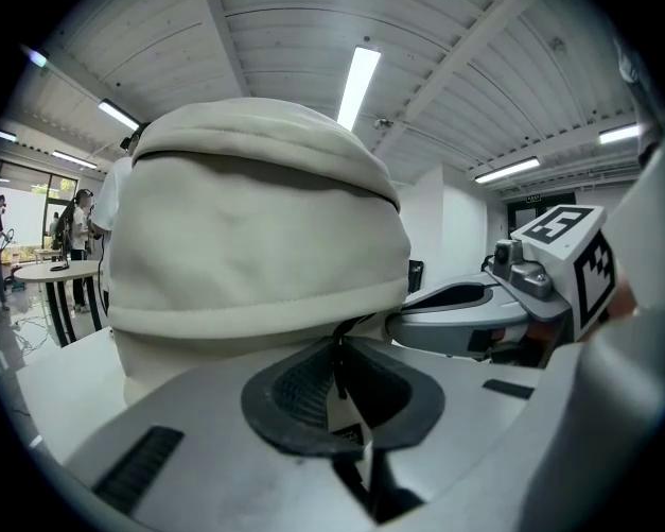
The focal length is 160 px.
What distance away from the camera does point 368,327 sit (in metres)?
0.128

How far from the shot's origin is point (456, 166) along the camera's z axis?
2.493 m

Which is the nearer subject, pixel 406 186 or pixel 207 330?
pixel 207 330

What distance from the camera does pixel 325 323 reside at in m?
0.114

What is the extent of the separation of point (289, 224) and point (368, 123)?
2819 millimetres

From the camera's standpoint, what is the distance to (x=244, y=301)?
9.5 centimetres

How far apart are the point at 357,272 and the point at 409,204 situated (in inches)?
167.72

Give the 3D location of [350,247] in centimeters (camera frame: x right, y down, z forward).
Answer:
(1.4, -1.4, 12.4)

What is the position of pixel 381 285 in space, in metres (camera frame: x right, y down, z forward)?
(0.039, 0.016, 0.126)

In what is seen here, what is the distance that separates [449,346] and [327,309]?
3.61 inches

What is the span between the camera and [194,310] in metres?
0.082

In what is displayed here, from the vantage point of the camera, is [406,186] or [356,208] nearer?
[356,208]

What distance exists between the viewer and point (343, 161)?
11.8 cm

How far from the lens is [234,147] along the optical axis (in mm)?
90

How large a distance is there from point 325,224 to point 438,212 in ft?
11.411

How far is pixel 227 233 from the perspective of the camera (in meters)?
0.095

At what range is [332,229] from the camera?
0.395 ft

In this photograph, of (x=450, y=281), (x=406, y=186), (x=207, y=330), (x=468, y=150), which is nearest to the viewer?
(x=207, y=330)

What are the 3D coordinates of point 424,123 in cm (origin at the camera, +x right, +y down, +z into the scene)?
(134.7, -207.6, 165.6)

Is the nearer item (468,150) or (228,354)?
(228,354)

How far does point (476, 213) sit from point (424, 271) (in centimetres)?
181.7

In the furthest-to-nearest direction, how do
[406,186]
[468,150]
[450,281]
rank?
[406,186]
[468,150]
[450,281]

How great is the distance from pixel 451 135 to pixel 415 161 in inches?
39.63
